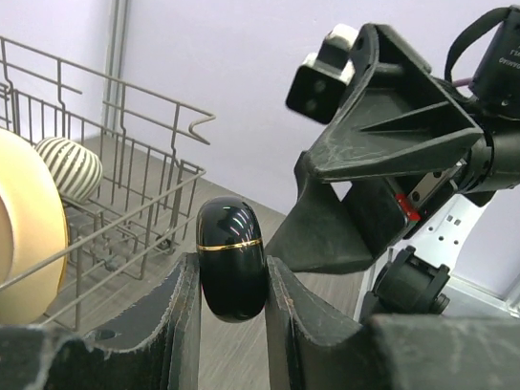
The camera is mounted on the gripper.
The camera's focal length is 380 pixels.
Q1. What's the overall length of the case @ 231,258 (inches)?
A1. 1.7 inches.

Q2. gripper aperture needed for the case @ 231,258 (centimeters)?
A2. 2.2 centimeters.

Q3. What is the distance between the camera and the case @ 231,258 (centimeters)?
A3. 11.6 centimeters.

